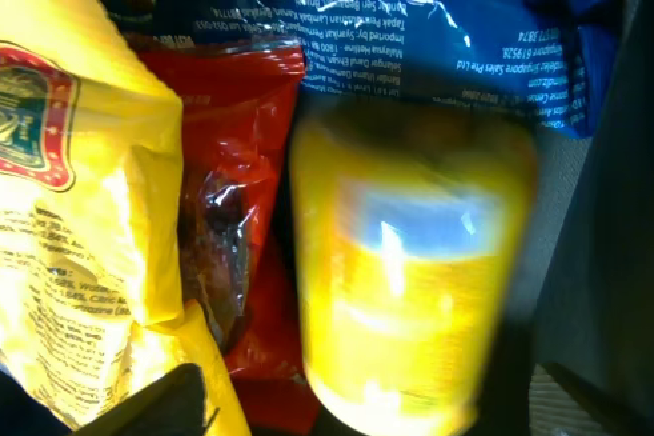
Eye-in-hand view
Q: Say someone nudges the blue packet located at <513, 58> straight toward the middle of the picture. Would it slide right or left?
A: left
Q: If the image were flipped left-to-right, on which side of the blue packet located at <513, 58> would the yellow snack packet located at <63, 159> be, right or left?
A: right
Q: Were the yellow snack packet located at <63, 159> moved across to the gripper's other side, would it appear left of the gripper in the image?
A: no
